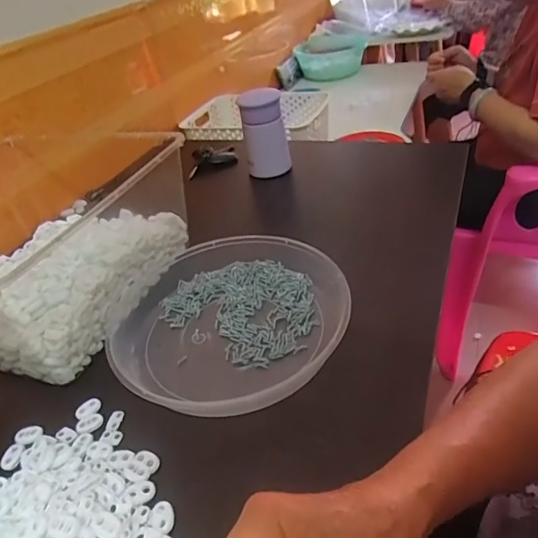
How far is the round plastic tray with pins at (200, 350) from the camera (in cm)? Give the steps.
Endpoints: (107, 340), (342, 338)
Physical size: about 24.3 cm
Size in the image = sqrt((342 - 107)^2 + (340 - 338)^2) = 235 px
Focal length: about 450 px
Depth = focal length * physical size / size in the image = 450 * 24.3 / 235 = 46.5 cm
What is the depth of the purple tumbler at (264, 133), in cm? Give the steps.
Endpoints: (256, 88), (271, 178)
Physical size: about 14.7 cm
Size in the image = sqrt((271 - 256)^2 + (178 - 88)^2) = 91 px
Depth = focal length * physical size / size in the image = 450 * 14.7 / 91 = 72.7 cm
